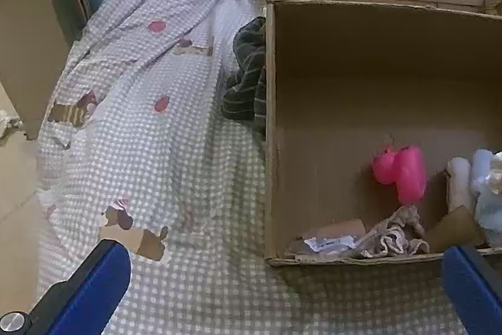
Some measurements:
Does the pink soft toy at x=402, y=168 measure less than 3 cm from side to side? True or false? false
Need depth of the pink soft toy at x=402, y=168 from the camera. 286 mm
